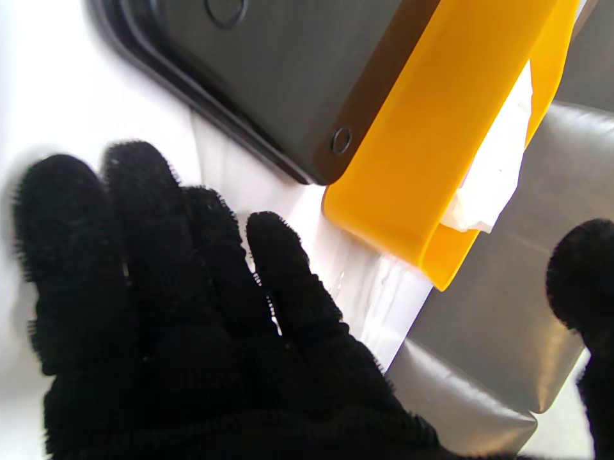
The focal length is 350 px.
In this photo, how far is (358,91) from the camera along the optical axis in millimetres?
160

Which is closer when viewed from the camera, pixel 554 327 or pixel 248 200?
pixel 248 200

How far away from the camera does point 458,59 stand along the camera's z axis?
0.171m

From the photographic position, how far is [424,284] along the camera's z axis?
0.484m

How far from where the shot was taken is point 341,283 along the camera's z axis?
26.2cm

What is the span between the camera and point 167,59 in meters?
0.086

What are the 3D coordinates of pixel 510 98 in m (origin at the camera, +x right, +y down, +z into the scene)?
(0.121, -0.079, 0.219)

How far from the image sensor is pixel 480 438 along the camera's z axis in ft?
1.501

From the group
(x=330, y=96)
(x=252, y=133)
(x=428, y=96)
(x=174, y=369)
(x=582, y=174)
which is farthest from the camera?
(x=582, y=174)

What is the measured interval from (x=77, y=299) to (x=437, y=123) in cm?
15.8

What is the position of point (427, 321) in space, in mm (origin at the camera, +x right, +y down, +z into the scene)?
(176, 134, 527)

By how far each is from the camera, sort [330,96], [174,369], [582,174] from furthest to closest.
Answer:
[582,174] > [330,96] > [174,369]

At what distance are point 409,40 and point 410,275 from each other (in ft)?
0.921

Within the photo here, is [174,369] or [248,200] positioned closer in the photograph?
[174,369]

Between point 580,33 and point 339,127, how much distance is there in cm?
56.5

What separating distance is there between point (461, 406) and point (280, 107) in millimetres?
498

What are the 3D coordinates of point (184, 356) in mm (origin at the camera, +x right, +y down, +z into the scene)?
(-28, 29, 77)

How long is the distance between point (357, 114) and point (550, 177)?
17.28 inches

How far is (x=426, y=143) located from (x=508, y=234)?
0.397 meters

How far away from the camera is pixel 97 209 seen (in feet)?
0.282

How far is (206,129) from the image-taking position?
4.64 inches

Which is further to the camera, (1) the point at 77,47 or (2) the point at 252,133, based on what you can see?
(2) the point at 252,133

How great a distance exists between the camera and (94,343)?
0.073 m
